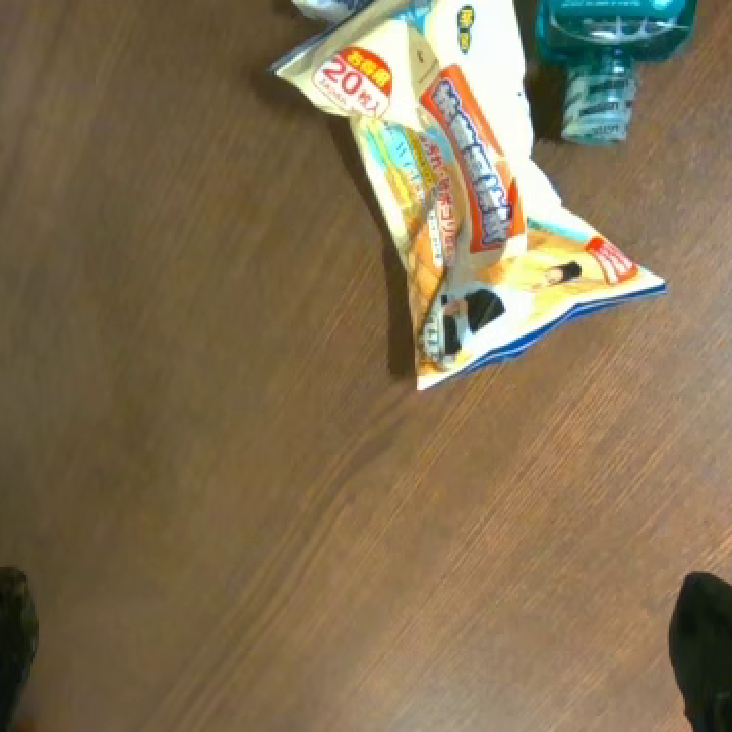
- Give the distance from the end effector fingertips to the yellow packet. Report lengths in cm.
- approx. 27.3 cm
